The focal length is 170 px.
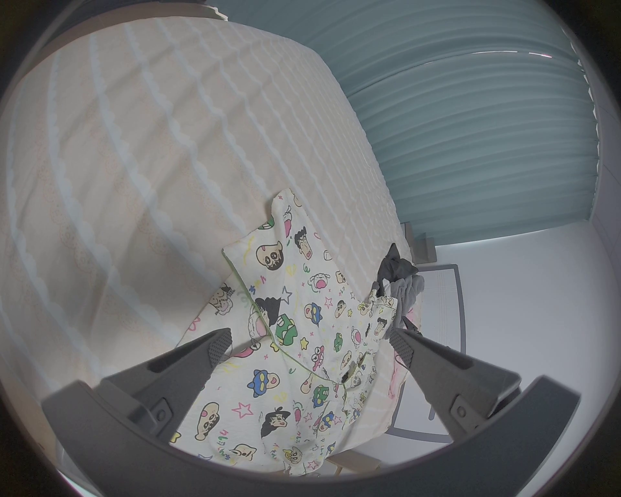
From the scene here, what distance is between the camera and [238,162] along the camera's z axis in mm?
223

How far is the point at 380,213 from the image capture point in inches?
31.11

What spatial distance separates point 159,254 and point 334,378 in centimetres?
40.7

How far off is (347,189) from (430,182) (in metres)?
1.183

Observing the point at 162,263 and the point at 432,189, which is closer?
the point at 162,263

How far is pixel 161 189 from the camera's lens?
0.458 ft

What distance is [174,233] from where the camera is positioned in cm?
15.0

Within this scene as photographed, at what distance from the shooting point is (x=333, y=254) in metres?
0.394

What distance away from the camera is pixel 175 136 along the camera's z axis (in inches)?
5.83

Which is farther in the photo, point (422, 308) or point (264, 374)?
point (422, 308)

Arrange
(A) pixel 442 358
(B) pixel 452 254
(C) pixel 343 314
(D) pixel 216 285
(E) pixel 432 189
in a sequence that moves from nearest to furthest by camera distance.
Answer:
(A) pixel 442 358 → (D) pixel 216 285 → (C) pixel 343 314 → (E) pixel 432 189 → (B) pixel 452 254

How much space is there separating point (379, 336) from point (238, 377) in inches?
19.02

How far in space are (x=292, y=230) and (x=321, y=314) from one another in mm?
175

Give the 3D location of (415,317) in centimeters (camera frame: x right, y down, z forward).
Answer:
(68.9, 44.8, 93.8)

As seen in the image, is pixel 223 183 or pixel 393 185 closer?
pixel 223 183

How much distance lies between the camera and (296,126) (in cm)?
35.0

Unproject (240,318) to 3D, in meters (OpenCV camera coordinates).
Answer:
(-0.089, 0.089, 0.195)

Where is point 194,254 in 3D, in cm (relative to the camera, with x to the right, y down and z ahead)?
(-13.1, 0.6, 16.7)

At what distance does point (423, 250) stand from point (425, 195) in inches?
23.67

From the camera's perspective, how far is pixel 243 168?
230 mm

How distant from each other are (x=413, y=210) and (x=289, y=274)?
164.6cm

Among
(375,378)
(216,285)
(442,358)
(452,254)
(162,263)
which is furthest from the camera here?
(452,254)

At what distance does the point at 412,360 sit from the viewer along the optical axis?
0.211ft
